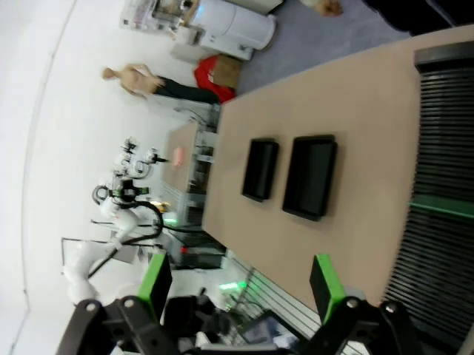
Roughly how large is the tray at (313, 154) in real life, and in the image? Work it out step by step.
Physical span ≈ 19.1 cm
Edge pixels: (302, 217), (316, 136)
Span in the image = √((316 - 302)² + (217 - 136)²) = 82 px
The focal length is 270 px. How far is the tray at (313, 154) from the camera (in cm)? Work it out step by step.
Depth = focal length · physical span / span in the image = 270 · 19.1 / 82 = 62.9 cm
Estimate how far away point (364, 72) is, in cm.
49.7
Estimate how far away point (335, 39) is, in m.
1.736
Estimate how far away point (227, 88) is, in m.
3.343
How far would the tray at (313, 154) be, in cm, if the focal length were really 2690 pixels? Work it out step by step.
Depth = focal length · physical span / span in the image = 2690 · 19.1 / 82 = 626.6 cm
